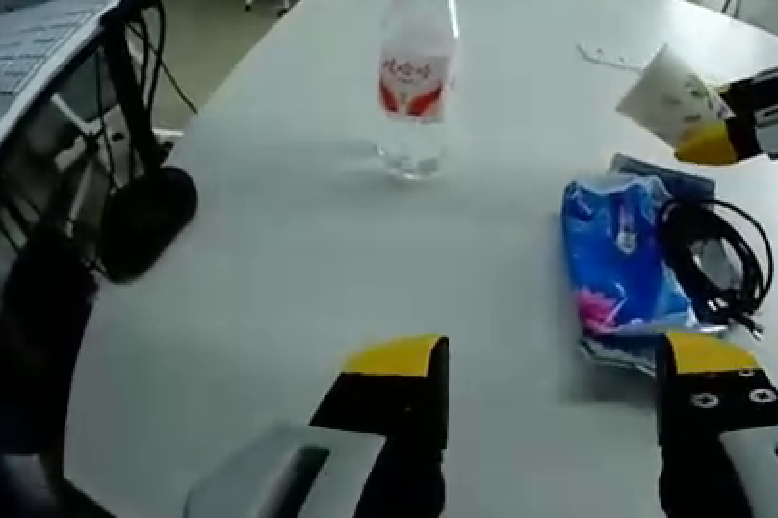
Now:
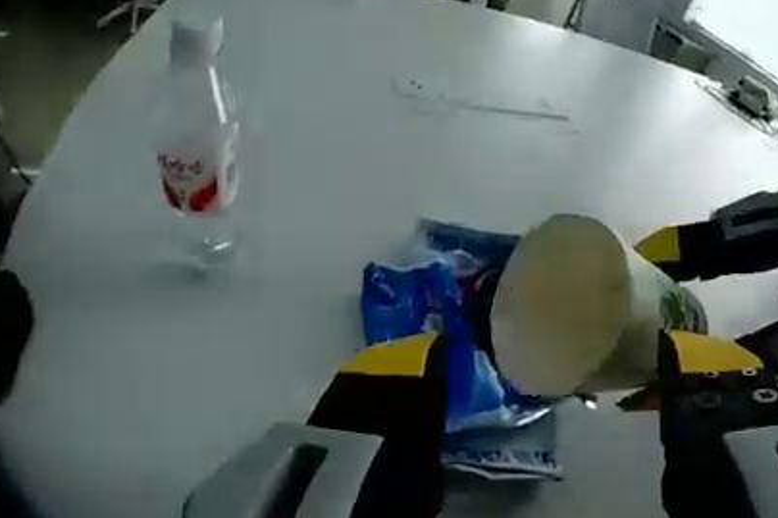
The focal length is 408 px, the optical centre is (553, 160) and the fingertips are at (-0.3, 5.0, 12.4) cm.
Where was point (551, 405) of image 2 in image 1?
[721, 329]
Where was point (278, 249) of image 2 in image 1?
[478, 169]
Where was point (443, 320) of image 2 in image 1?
[637, 239]
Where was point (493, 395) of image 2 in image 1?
[681, 302]
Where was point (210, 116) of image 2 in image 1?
[446, 28]
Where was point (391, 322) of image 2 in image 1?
[589, 237]
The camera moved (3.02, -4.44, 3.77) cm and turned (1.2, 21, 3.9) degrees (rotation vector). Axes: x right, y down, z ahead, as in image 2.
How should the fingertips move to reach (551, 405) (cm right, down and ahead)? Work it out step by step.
In image 1: (721, 329)
Lens distortion: too large to triangulate
Estimated depth ≈ 23.6 cm
Right of the camera ≈ -0.1 cm
Down from the camera ≈ 16.3 cm
From the fingertips = (right, down, depth) - fingertips = (-0.1, 16.3, 23.6) - (-0.3, 5.0, 12.4) = (0.2, 11.3, 11.2) cm
Between the fingers? no
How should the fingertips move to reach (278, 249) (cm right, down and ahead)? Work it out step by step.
In image 1: (478, 169)
Lens distortion: too large to triangulate
Estimated depth ≈ 24.8 cm
Right of the camera ≈ -20.5 cm
Down from the camera ≈ 6.6 cm
From the fingertips = (right, down, depth) - fingertips = (-20.5, 6.6, 24.8) - (-0.3, 5.0, 12.4) = (-20.2, 1.6, 12.4) cm
Between the fingers? no
